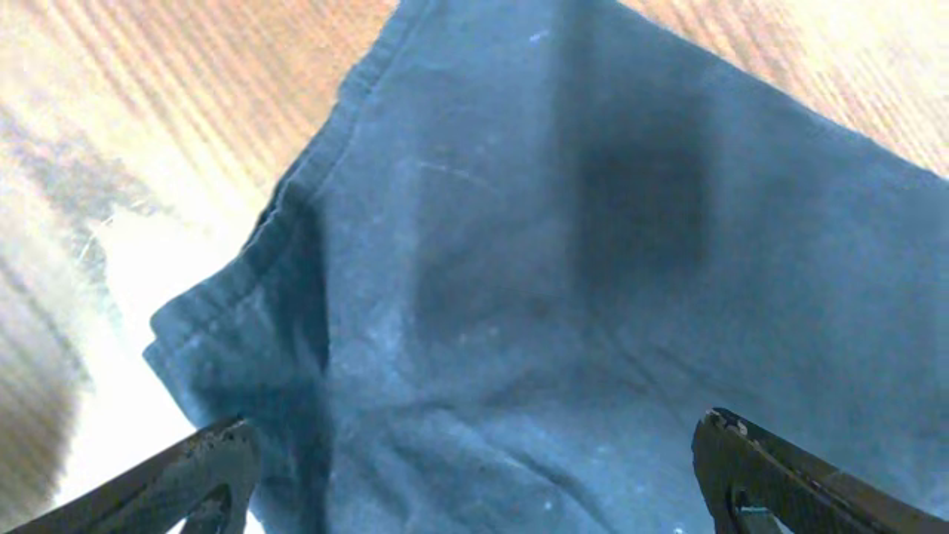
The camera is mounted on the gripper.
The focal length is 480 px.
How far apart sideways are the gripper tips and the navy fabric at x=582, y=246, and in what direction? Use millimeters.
Right by 50 mm.
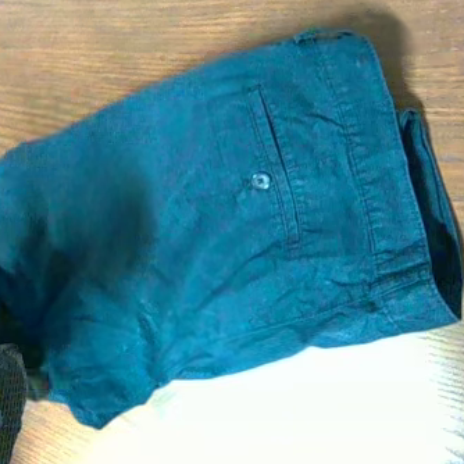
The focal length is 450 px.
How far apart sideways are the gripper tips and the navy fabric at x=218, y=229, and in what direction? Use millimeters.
Left by 24 mm.
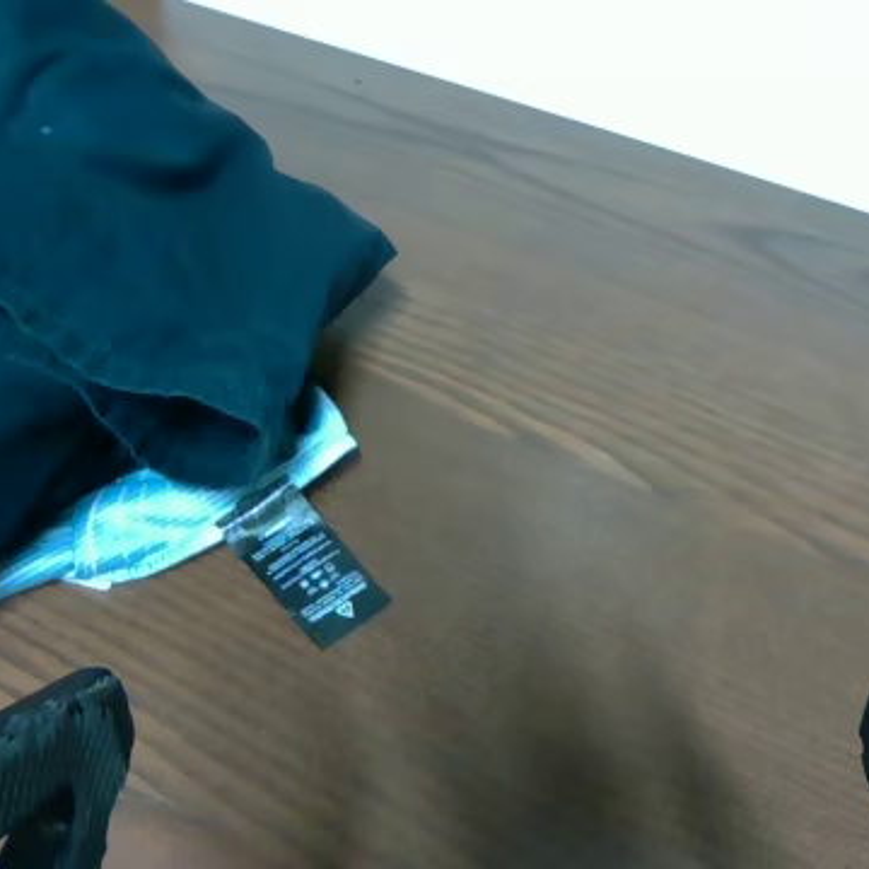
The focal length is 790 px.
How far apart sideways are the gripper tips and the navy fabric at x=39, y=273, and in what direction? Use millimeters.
Left by 132 mm.
